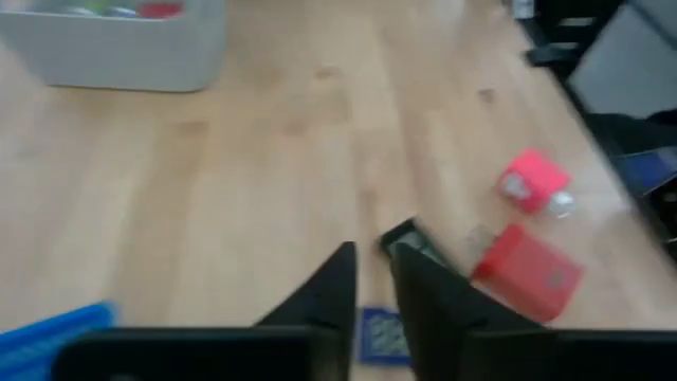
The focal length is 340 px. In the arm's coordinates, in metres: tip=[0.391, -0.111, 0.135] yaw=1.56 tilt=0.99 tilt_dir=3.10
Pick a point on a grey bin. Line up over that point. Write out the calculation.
Grey bin: pixel (80, 51)
Going straight down, the gripper lands at: (345, 353)
Offset right in the picture ≈ -0.248 m
Offset up in the picture ≈ 0.240 m
Picture right, in the arm's axes = (cos(yaw), sin(yaw)) = (cos(1.56), sin(1.56)) = (0.011, 1.000)
Picture up, in the arm's axes = (-sin(yaw), cos(yaw)) = (-1.000, 0.011)
Move = offset right × picture right + offset up × picture up = -0.248 × (0.011, 1.000) + 0.240 × (-1.000, 0.011) = (-0.243, -0.245) m
Target = tip + move = (0.391, -0.111) + (-0.243, -0.245) = (0.148, -0.356) m
Distance to move = √((-0.243)² + (-0.245)²) = 0.345 m
Lined up before moving (within 0.02 m)? 0.345 ≥ 0.02, so no
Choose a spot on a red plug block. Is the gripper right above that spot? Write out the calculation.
Red plug block: pixel (525, 271)
Going straight down, the gripper lands at: (345, 353)
Offset right in the picture ≈ 0.121 m
Offset up in the picture ≈ 0.046 m
Picture right, in the arm's axes = (cos(yaw), sin(yaw)) = (cos(1.56), sin(1.56)) = (0.011, 1.000)
Picture up, in the arm's axes = (-sin(yaw), cos(yaw)) = (-1.000, 0.011)
Move = offset right × picture right + offset up × picture up = 0.121 × (0.011, 1.000) + 0.046 × (-1.000, 0.011) = (-0.045, 0.122) m
Target = tip + move = (0.391, -0.111) + (-0.045, 0.122) = (0.346, 0.011) m
Distance to move = √((-0.045)² + 0.122²) = 0.130 m
Lined up (within 0.02 m)? 0.130 ≥ 0.02, so no
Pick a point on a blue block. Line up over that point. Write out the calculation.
Blue block: pixel (32, 344)
Going straight down, the gripper lands at: (345, 353)
Offset right in the picture ≈ -0.170 m
Offset up in the picture ≈ -0.007 m (measured parallel to the ground, though from here the point appears above the landing spot)
Picture right, in the arm's axes = (cos(yaw), sin(yaw)) = (cos(1.56), sin(1.56)) = (0.011, 1.000)
Picture up, in the arm's axes = (-sin(yaw), cos(yaw)) = (-1.000, 0.011)
Move = offset right × picture right + offset up × picture up = -0.170 × (0.011, 1.000) + (-0.007) × (-1.000, 0.011) = (0.005, -0.170) m
Target = tip + move = (0.391, -0.111) + (0.005, -0.170) = (0.396, -0.281) m
Distance to move = √(0.005² + (-0.170)²) = 0.170 m
Lined up before moving (within 0.02 m)? 0.170 ≥ 0.02, so no
